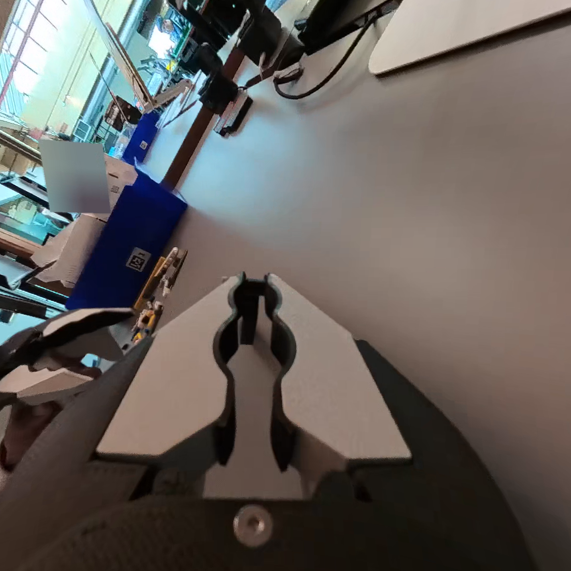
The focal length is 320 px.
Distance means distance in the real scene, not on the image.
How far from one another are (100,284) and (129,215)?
13.7 cm

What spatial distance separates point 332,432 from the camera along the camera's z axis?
0.07 meters

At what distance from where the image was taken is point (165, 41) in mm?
4810

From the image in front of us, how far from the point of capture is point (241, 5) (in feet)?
12.74

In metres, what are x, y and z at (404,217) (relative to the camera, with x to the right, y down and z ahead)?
(0.059, -0.034, 0.173)

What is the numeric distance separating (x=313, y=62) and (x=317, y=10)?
60mm

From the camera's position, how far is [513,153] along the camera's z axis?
14.4 centimetres

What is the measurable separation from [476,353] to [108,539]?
120mm

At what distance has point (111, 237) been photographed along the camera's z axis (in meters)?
0.52

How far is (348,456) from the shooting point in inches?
2.48

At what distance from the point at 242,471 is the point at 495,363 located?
0.14 m

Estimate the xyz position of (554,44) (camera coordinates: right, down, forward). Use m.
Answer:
(0.111, -0.101, 0.154)

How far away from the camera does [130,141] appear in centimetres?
176.7

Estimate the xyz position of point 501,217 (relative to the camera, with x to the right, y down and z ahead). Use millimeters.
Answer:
(82, -26, 135)

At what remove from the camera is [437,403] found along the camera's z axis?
12.0 centimetres

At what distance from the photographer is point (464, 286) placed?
13.3 centimetres
